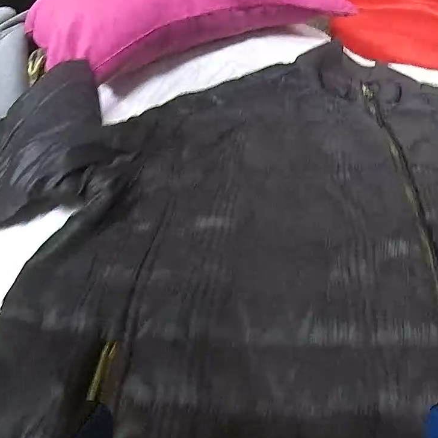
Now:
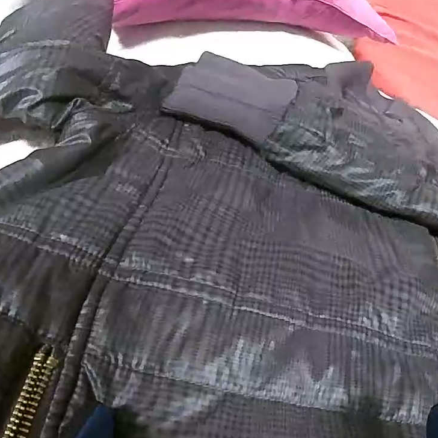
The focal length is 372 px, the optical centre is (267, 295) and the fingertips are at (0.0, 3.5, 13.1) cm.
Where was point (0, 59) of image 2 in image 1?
[21, 154]
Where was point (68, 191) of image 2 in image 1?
[102, 238]
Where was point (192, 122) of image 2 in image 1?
[188, 149]
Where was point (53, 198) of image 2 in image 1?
[93, 248]
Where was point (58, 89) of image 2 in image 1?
[73, 164]
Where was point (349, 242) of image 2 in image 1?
[337, 228]
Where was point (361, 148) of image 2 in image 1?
[338, 129]
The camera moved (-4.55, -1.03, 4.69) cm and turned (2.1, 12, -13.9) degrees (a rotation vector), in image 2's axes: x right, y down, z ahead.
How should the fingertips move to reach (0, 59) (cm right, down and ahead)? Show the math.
Match in image 1: (21, 154)
Lens distortion: too large to triangulate
Estimated depth ≈ 16.2 cm
Right of the camera ≈ -18.0 cm
Down from the camera ≈ -15.9 cm
From the fingertips = (right, down, depth) − fingertips = (-18.0, -15.9, 16.2) − (0.0, 3.5, 13.1) = (-18.0, -19.4, 3.1) cm
Between the fingers? no
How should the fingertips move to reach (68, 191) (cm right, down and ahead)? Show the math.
Match in image 1: (102, 238)
Lens distortion: too large to triangulate
Estimated depth ≈ 14.8 cm
Right of the camera ≈ -9.1 cm
Down from the camera ≈ -4.8 cm
From the fingertips = (right, down, depth) − fingertips = (-9.1, -4.8, 14.8) − (0.0, 3.5, 13.1) = (-9.1, -8.3, 1.7) cm
Between the fingers? no
